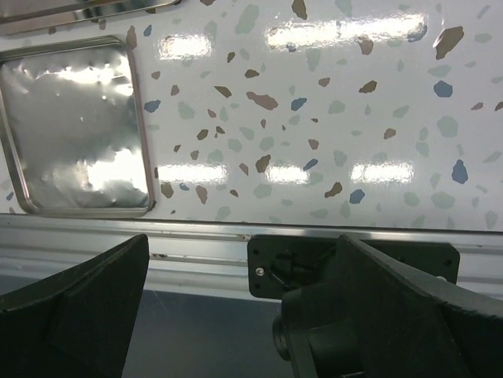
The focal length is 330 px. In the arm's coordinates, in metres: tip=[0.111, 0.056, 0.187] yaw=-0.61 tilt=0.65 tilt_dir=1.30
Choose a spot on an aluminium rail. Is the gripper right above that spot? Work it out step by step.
Aluminium rail: pixel (181, 240)
Where the gripper would land: (288, 173)
Offset right in the image ≈ -0.118 m
Offset up in the image ≈ -0.082 m
Image right, in the arm's axes = (cos(yaw), sin(yaw)) = (cos(-0.61), sin(-0.61)) = (0.820, -0.573)
Image up, in the arm's axes = (-sin(yaw), cos(yaw)) = (0.573, 0.820)
Move = offset right × image right + offset up × image up = -0.118 × (0.820, -0.573) + (-0.082) × (0.573, 0.820) = (-0.144, 0.000) m
New position = tip + move = (0.111, 0.056) + (-0.144, 0.000) = (-0.033, 0.056) m
Distance to move = √((-0.144)² + 0.000²) = 0.144 m
Lined up (within 0.02 m)? 0.144 ≥ 0.02, so no
